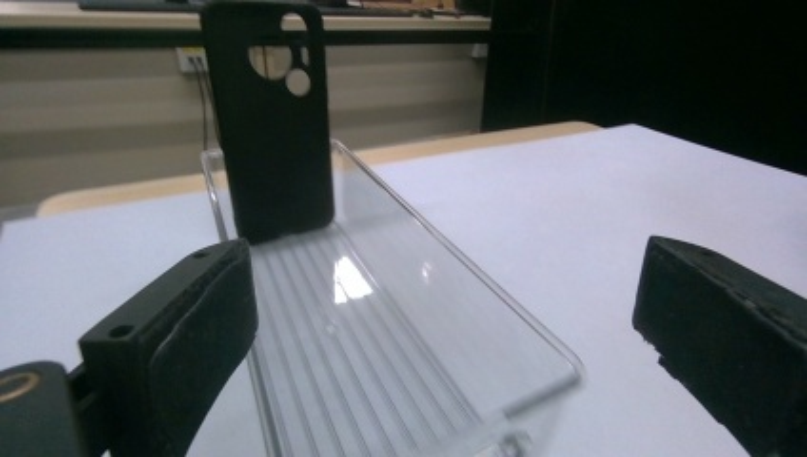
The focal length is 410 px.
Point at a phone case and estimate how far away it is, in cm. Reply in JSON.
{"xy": [269, 119], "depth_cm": 28.4}
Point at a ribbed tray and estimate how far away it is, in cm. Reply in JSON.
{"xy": [381, 334], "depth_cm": 24.9}
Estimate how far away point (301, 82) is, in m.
0.296
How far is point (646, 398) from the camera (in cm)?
21.6
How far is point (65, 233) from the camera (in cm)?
32.6
